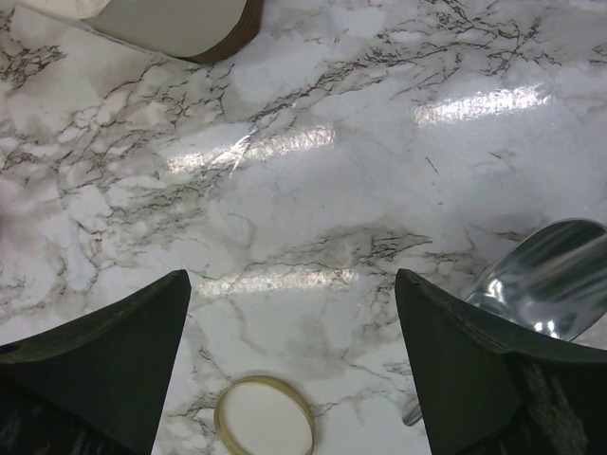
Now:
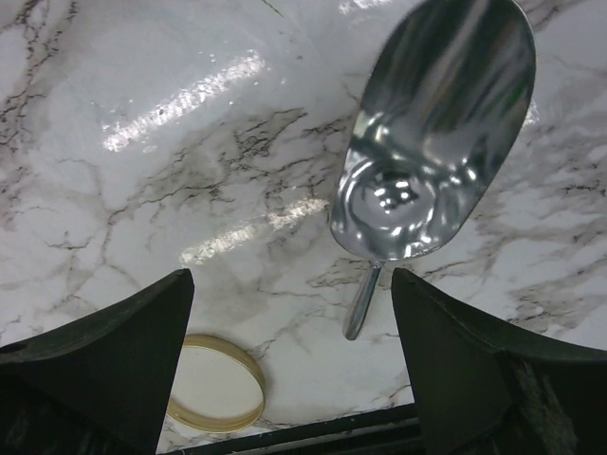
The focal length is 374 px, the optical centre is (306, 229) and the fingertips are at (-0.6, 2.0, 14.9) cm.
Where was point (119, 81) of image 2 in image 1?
[302, 176]
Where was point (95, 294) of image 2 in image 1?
[206, 318]
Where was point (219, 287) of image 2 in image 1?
[309, 346]
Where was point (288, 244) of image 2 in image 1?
[381, 330]
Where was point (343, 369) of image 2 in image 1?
[387, 449]
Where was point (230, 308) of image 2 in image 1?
[312, 366]
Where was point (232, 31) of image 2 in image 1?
[398, 172]
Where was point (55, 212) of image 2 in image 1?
[206, 248]
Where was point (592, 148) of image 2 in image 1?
out of view
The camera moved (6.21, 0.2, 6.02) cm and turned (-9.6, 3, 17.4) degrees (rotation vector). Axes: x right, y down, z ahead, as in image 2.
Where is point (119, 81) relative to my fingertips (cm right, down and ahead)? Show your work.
Same point in image 1: (302, 176)
Lens distortion: small
With the camera's turn undone = (302, 176) rotated by (9.6, -3, -17.4) degrees = (256, 117)
Shift in x = 256 - 119 = 137 px
Pixels from centre = 256 - 306 = -50 px
Depth = (focal length × move right - pixels from centre × move ahead) / shift = (374 × 6.21 - (-50) × 6.02) / 137 = (2322.54 - (-301)) / 137 = 2623.54 / 137 = 19.1 cm
Right of the camera ≈ -9.6 cm
Down from the camera ≈ -7.7 cm
Offset = (right, down, depth) - fingertips = (-9.6, -7.7, 19.1) - (-0.6, 2.0, 14.9) = (-9.0, -9.7, 4.2) cm
Would the fingertips close on that exact spot? no
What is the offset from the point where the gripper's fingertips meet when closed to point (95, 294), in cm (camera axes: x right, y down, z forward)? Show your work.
Same point in image 1: (206, 318)
Lens distortion: small
With the camera's turn undone = (206, 318) rotated by (9.6, -3, -17.4) degrees = (210, 283)
Shift in x = 210 - 95 = 115 px
Pixels from centre = 210 - 306 = -96 px
Depth = (focal length × move right - pixels from centre × move ahead) / shift = (374 × 6.21 - (-96) × 6.02) / 115 = (2322.54 - (-577.92)) / 115 = 2900.46 / 115 = 25.2 cm
Right of the camera ≈ -14.4 cm
Down from the camera ≈ 4.4 cm
Offset = (right, down, depth) - fingertips = (-14.4, 4.4, 25.2) - (-0.6, 2.0, 14.9) = (-13.8, 2.4, 10.3) cm
Would the fingertips close on that exact spot? no
